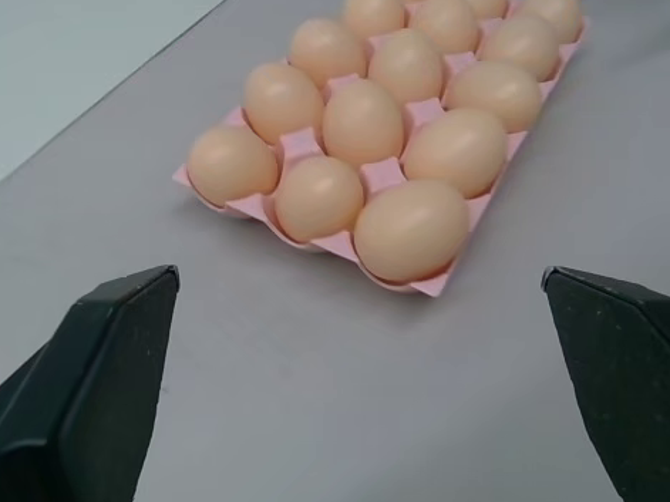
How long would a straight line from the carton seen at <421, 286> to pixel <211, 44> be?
Somewhere around 250 millimetres.
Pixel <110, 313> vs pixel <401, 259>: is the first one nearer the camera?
Yes.
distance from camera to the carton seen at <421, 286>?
Around 225 millimetres.
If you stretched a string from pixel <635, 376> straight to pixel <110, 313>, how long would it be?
~73 millimetres
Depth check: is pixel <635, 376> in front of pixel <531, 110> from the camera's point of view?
Yes.
